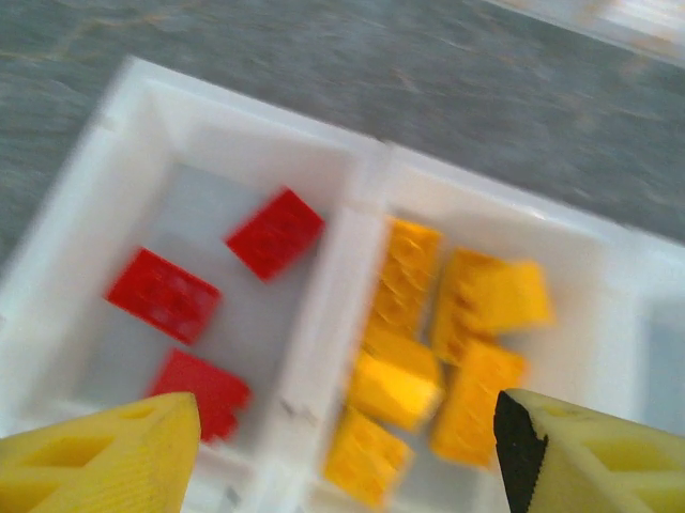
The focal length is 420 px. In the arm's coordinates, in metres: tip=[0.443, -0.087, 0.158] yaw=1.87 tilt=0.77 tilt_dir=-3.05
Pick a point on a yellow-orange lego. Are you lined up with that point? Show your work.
Yellow-orange lego: pixel (462, 438)
Going straight down, the gripper lands at: (310, 402)
Offset right in the picture ≈ 0.087 m
Offset up in the picture ≈ -0.021 m
Picture right, in the arm's axes = (cos(yaw), sin(yaw)) = (cos(1.87), sin(1.87)) = (-0.295, 0.956)
Picture up, in the arm's axes = (-sin(yaw), cos(yaw)) = (-0.956, -0.295)
Move = offset right * picture right + offset up * picture up = 0.087 * (-0.295, 0.956) + (-0.021) * (-0.956, -0.295) = (-0.006, 0.089) m
Target = tip + move = (0.443, -0.087) + (-0.006, 0.089) = (0.437, 0.002) m
Length of the move = sqrt((-0.006)^2 + 0.089^2) = 0.089 m
Lined up (within 0.02 m)? 0.089 >= 0.02, so no
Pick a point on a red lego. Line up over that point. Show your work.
Red lego: pixel (286, 227)
Going straight down, the gripper lands at: (310, 402)
Offset right in the picture ≈ -0.008 m
Offset up in the picture ≈ 0.088 m
Picture right, in the arm's axes = (cos(yaw), sin(yaw)) = (cos(1.87), sin(1.87)) = (-0.295, 0.956)
Picture up, in the arm's axes = (-sin(yaw), cos(yaw)) = (-0.956, -0.295)
Move = offset right * picture right + offset up * picture up = -0.008 * (-0.295, 0.956) + 0.088 * (-0.956, -0.295) = (-0.082, -0.034) m
Target = tip + move = (0.443, -0.087) + (-0.082, -0.034) = (0.361, -0.121) m
Length of the move = sqrt((-0.082)^2 + (-0.034)^2) = 0.089 m
Lined up already (within 0.02 m)? 0.089 >= 0.02, so no
